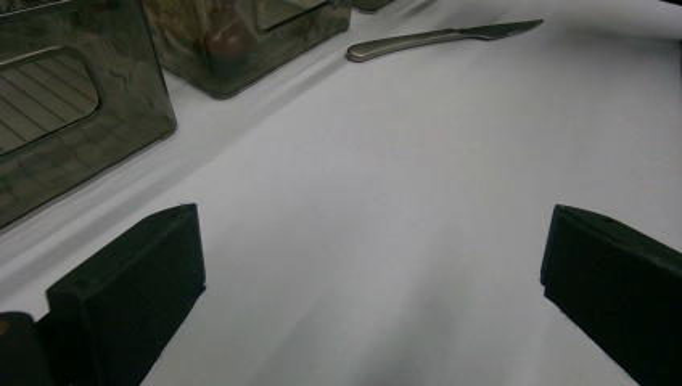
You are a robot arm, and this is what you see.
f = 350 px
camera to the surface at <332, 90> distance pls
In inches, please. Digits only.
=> 9.5
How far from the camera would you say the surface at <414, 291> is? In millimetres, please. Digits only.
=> 149
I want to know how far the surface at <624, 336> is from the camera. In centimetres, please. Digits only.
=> 6.8
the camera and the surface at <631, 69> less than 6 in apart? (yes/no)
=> No.
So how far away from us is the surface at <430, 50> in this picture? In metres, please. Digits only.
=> 0.293
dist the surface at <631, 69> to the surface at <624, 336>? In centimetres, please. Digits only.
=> 33.5
